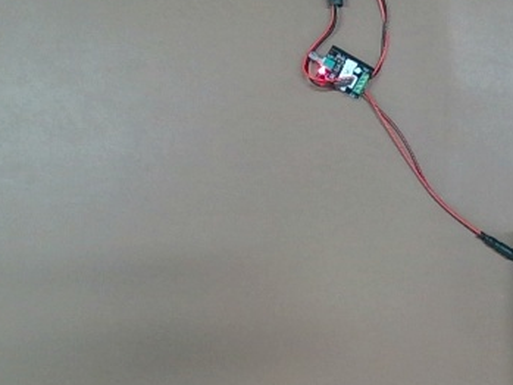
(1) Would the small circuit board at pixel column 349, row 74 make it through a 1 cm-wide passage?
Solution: No
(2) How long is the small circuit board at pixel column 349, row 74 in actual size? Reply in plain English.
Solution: The longest side of the small circuit board at pixel column 349, row 74 is approximately 5.1 cm.
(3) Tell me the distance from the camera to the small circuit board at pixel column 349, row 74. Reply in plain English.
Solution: The depth of the small circuit board at pixel column 349, row 74 is 57.0 cm.
